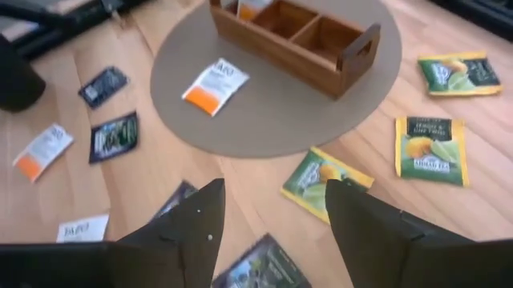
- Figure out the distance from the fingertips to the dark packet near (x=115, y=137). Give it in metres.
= 0.339
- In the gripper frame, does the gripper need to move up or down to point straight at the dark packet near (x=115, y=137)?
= down
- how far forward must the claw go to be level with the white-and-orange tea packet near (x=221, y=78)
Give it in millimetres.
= 295
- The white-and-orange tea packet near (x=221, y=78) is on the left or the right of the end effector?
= left
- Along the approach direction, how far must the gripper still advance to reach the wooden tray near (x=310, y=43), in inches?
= 11.3
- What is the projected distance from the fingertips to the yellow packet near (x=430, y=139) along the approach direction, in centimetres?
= 16.7
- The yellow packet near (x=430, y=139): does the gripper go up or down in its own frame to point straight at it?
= down
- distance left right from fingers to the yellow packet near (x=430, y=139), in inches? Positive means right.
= +7.0
